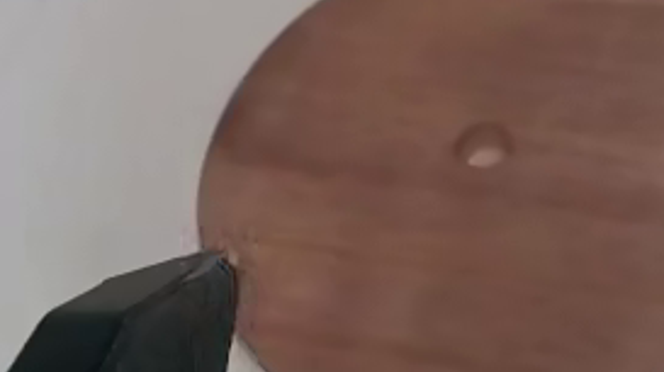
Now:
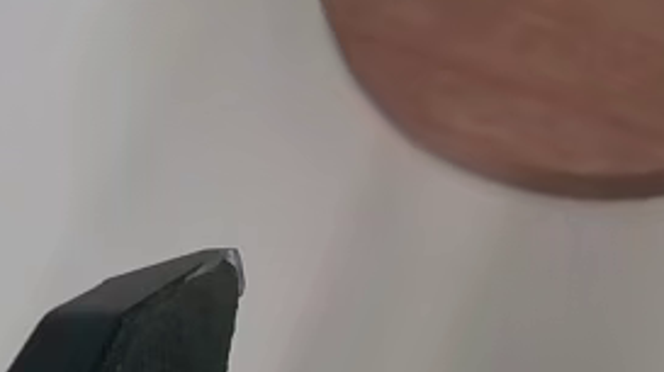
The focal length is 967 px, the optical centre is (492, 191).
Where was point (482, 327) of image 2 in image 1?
out of view
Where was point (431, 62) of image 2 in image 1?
[334, 339]
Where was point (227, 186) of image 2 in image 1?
out of view
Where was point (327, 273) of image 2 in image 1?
out of view
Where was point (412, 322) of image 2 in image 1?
out of view
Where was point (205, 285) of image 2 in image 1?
on the gripper
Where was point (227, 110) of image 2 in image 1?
out of view
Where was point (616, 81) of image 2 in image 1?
[522, 327]
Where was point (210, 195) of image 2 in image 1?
out of view
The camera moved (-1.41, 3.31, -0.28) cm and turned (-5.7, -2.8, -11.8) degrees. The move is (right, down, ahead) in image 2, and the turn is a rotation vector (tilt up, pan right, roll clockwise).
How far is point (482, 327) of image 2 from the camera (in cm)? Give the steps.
In image 1: out of view, so can't triangulate
Depth ≈ 18.8 cm
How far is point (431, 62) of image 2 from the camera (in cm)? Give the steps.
In image 1: (334, 339)
Lens distortion: small
Without the rotation = (334, 339) rotated by (5.7, 2.8, 11.8) degrees = (366, 212)
Shift in y = 212 − 62 = 150 px
Pixels from centre = 212 − 191 = 21 px
Depth = (focal length × move down − pixels from centre × move ahead) ÷ shift = (967 × 3.31 − 21 × (-0.28)) ÷ 150 = (3200.77 − (-5.88)) ÷ 150 = 3206.65 ÷ 150 = 21.4 cm
